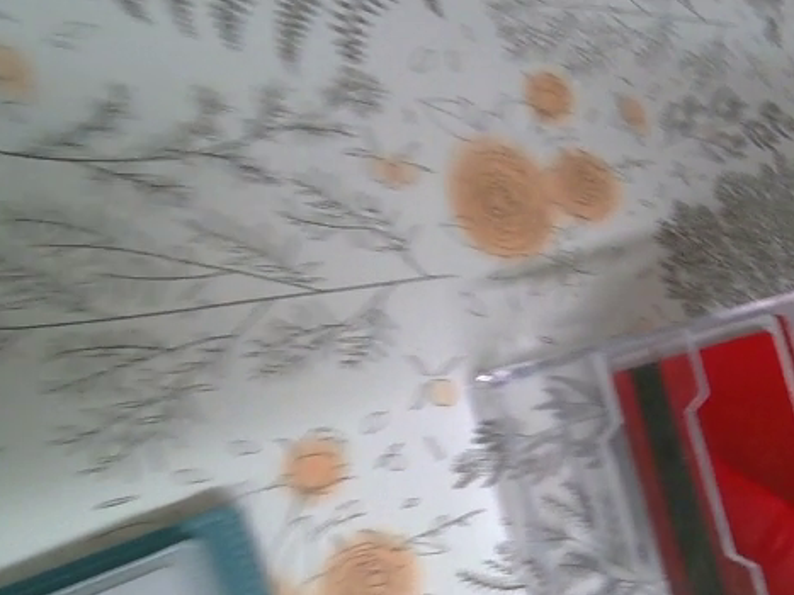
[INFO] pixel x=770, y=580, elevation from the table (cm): 5.0
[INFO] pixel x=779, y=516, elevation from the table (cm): 5.4
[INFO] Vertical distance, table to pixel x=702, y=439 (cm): 3.9
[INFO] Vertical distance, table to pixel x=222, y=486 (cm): 0.0
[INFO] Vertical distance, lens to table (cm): 19.3
